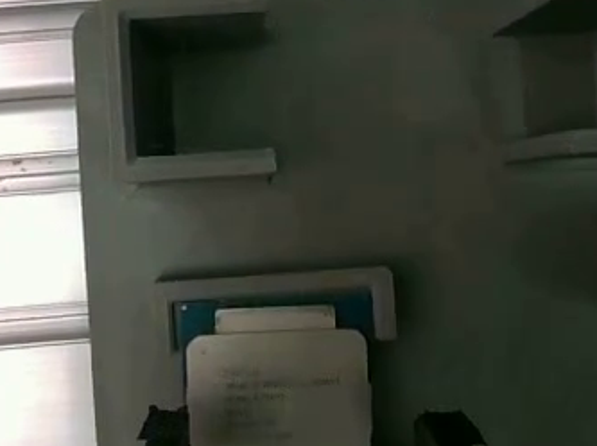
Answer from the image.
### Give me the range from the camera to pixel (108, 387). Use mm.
181 mm

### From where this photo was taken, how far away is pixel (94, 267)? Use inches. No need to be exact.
7 in

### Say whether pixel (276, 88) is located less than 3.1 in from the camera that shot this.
Nope

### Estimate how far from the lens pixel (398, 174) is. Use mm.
184 mm

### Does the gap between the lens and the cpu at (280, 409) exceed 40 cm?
Nope

